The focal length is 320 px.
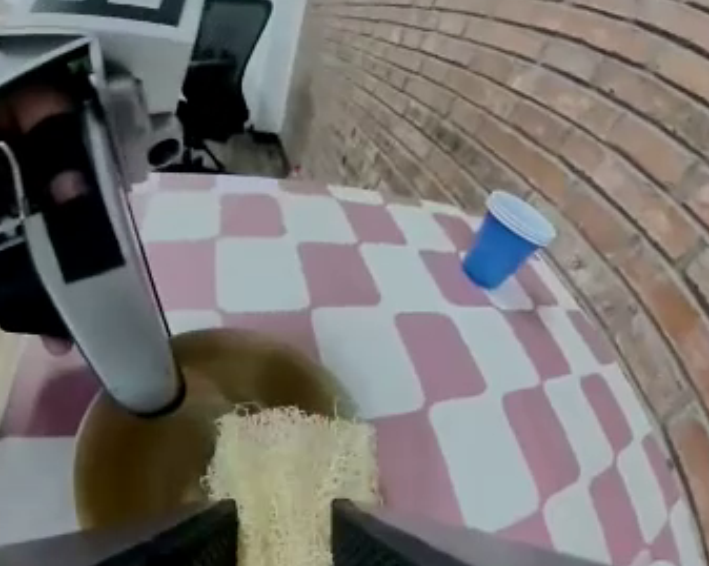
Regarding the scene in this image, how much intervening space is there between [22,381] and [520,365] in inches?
15.85

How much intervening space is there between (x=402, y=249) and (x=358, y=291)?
0.342 ft

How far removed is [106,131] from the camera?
3.01 inches

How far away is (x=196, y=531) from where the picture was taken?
6.4 centimetres

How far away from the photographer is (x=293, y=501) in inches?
3.85

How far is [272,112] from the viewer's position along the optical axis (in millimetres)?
2529

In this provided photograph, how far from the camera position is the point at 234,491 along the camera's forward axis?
97mm

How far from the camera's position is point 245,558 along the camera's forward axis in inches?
3.09

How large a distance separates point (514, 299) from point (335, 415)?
31.6cm

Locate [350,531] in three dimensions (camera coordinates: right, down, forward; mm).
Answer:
(2, 78, 84)

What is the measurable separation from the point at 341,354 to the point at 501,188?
0.524 metres

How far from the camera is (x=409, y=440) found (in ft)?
0.641

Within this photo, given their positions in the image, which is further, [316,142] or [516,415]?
[316,142]

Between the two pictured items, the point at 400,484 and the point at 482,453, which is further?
the point at 482,453

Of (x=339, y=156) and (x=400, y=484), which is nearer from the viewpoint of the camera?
(x=400, y=484)

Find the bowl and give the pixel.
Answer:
(142, 445)

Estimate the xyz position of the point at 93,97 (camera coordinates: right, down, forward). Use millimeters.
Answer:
(-75, -63, 74)

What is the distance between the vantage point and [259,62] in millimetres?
2249
